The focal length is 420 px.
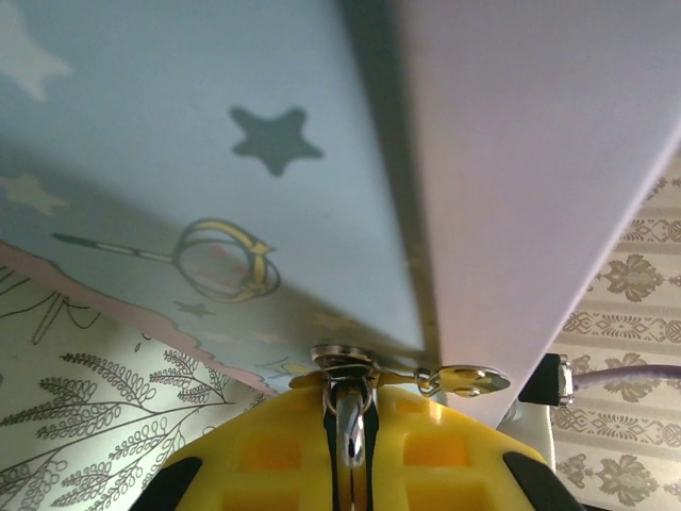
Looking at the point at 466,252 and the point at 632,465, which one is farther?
the point at 632,465

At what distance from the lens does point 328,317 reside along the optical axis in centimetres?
7.0

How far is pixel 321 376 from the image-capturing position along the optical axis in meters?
0.085

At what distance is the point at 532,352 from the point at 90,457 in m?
0.093

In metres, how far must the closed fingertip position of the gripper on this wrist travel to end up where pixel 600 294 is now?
0.627

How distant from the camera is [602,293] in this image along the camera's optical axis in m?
0.598

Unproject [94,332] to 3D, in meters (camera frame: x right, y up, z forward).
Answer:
(-0.053, -0.016, 0.086)

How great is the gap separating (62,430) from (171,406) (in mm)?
32

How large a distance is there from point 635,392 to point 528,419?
1.736 feet

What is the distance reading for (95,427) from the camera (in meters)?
0.088

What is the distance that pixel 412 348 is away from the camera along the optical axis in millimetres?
77

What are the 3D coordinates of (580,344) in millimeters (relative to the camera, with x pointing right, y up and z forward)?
(345, -129, 600)

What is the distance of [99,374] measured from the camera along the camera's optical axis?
88 millimetres

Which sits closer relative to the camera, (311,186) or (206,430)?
(311,186)

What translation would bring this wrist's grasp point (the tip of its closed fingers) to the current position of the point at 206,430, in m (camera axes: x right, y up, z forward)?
(-0.044, -0.019, 0.032)

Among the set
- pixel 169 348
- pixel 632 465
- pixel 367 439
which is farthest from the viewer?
pixel 632 465

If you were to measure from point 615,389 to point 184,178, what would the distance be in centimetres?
70.1

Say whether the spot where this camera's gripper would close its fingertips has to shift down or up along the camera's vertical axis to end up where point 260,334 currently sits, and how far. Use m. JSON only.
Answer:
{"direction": "up", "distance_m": 0.019}

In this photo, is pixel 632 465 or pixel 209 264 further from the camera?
pixel 632 465

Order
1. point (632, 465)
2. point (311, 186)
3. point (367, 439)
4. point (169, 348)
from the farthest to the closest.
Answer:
point (632, 465) > point (169, 348) > point (367, 439) > point (311, 186)

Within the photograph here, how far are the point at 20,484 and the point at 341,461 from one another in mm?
59

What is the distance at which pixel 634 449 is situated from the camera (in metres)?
0.571

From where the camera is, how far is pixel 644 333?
57.8 centimetres

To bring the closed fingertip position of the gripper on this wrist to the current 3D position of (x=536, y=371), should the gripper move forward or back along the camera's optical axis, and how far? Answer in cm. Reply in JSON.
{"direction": "forward", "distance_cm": 9.2}

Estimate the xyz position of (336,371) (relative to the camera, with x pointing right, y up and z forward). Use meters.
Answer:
(-0.001, -0.022, 0.081)

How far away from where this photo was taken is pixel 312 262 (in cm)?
5.8

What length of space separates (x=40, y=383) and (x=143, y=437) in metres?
0.033
